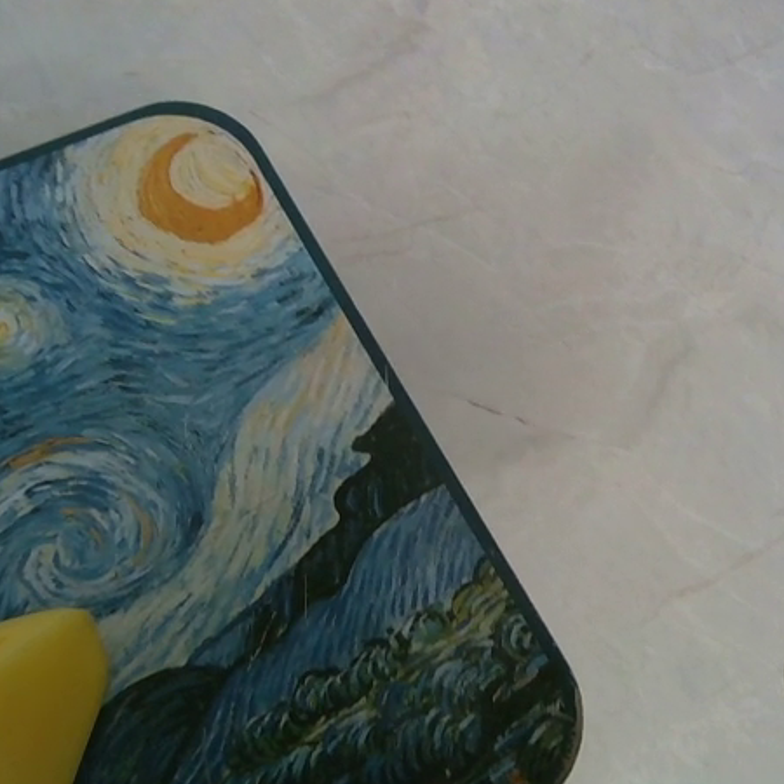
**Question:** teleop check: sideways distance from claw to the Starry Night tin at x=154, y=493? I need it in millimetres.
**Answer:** left by 46 mm

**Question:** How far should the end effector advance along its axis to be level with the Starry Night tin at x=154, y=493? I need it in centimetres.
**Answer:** approx. 2 cm

